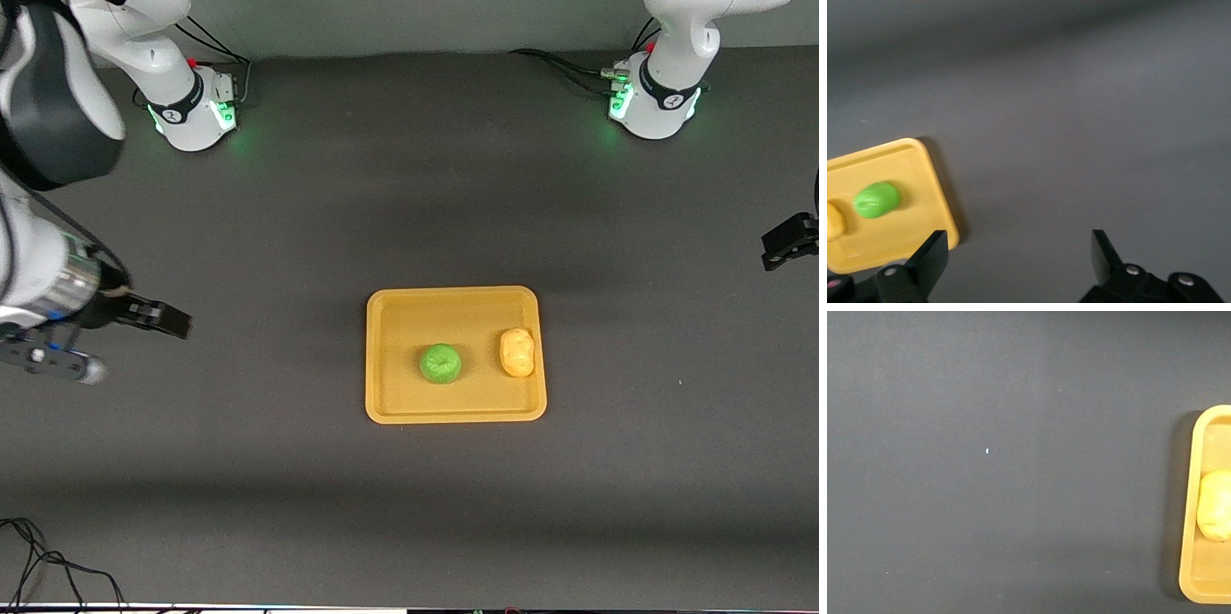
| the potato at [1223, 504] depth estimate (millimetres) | 533 |
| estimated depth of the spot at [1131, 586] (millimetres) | 587 |
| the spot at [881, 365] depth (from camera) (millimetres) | 555 |
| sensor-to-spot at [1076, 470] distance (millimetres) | 575 |
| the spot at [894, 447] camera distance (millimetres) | 562 |
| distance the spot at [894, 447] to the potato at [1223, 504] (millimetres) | 427 |
